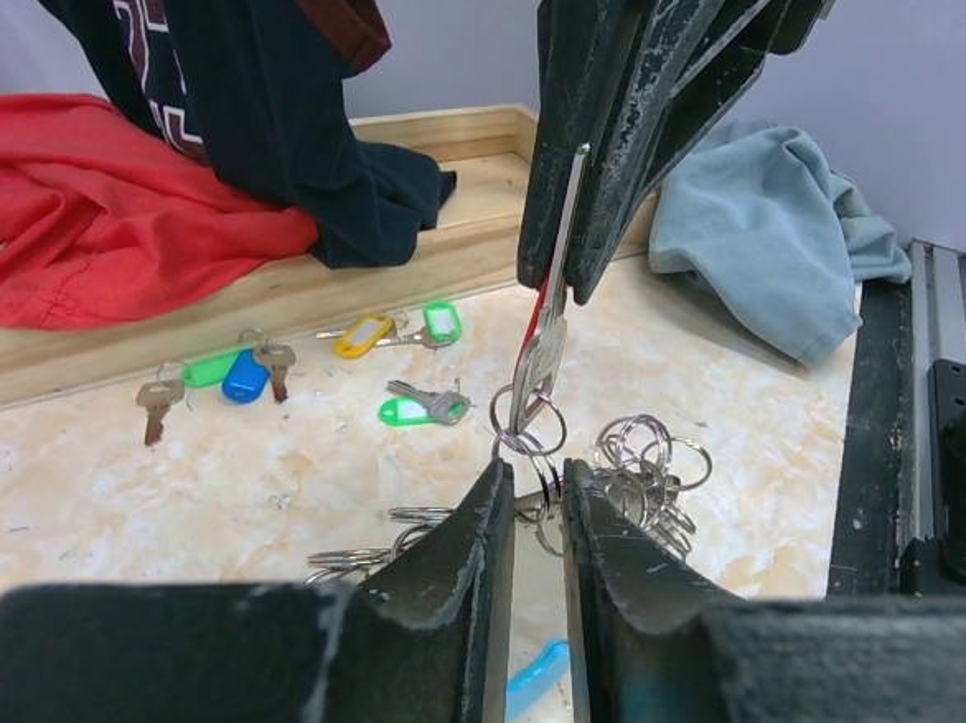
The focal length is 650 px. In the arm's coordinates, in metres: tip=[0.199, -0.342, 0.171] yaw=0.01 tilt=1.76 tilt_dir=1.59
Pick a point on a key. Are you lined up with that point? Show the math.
Key: pixel (155, 396)
Spot straight below the gripper: (540, 475)
Offset right in the picture ≈ -0.216 m
Offset up in the picture ≈ 0.182 m
Picture right, in the arm's axes = (cos(yaw), sin(yaw)) = (cos(0.01), sin(0.01)) = (1.000, 0.010)
Picture up, in the arm's axes = (-sin(yaw), cos(yaw)) = (-0.010, 1.000)
Move = offset right · picture right + offset up · picture up = -0.216 · (1.000, 0.010) + 0.182 · (-0.010, 1.000) = (-0.218, 0.180) m
New position = tip + move = (0.199, -0.342) + (-0.218, 0.180) = (-0.019, -0.162) m
Distance to move = √((-0.218)² + 0.180²) = 0.283 m
Lined up (within 0.02 m)? 0.283 ≥ 0.02, so no
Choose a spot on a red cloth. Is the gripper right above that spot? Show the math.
Red cloth: pixel (122, 231)
Spot straight below the gripper: (540, 475)
Offset right in the picture ≈ -0.230 m
Offset up in the picture ≈ 0.225 m
Picture right, in the arm's axes = (cos(yaw), sin(yaw)) = (cos(0.01), sin(0.01)) = (1.000, 0.010)
Picture up, in the arm's axes = (-sin(yaw), cos(yaw)) = (-0.010, 1.000)
Move = offset right · picture right + offset up · picture up = -0.230 · (1.000, 0.010) + 0.225 · (-0.010, 1.000) = (-0.232, 0.223) m
New position = tip + move = (0.199, -0.342) + (-0.232, 0.223) = (-0.033, -0.119) m
Distance to move = √((-0.232)² + 0.223²) = 0.322 m
Lined up (within 0.02 m)? 0.322 ≥ 0.02, so no
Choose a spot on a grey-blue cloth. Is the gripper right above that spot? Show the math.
Grey-blue cloth: pixel (778, 234)
Spot straight below the gripper: (540, 475)
Offset right in the picture ≈ 0.179 m
Offset up in the picture ≈ 0.339 m
Picture right, in the arm's axes = (cos(yaw), sin(yaw)) = (cos(0.01), sin(0.01)) = (1.000, 0.010)
Picture up, in the arm's axes = (-sin(yaw), cos(yaw)) = (-0.010, 1.000)
Move = offset right · picture right + offset up · picture up = 0.179 · (1.000, 0.010) + 0.339 · (-0.010, 1.000) = (0.176, 0.341) m
New position = tip + move = (0.199, -0.342) + (0.176, 0.341) = (0.375, -0.001) m
Distance to move = √(0.176² + 0.341²) = 0.384 m
Lined up (within 0.02 m)? 0.384 ≥ 0.02, so no
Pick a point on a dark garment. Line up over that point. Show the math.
Dark garment: pixel (228, 78)
Spot straight below the gripper: (540, 475)
Offset right in the picture ≈ -0.159 m
Offset up in the picture ≈ 0.241 m
Picture right, in the arm's axes = (cos(yaw), sin(yaw)) = (cos(0.01), sin(0.01)) = (1.000, 0.010)
Picture up, in the arm's axes = (-sin(yaw), cos(yaw)) = (-0.010, 1.000)
Move = offset right · picture right + offset up · picture up = -0.159 · (1.000, 0.010) + 0.241 · (-0.010, 1.000) = (-0.161, 0.239) m
New position = tip + move = (0.199, -0.342) + (-0.161, 0.239) = (0.038, -0.103) m
Distance to move = √((-0.161)² + 0.239²) = 0.288 m
Lined up to begin with (within 0.02 m)? 0.288 ≥ 0.02, so no
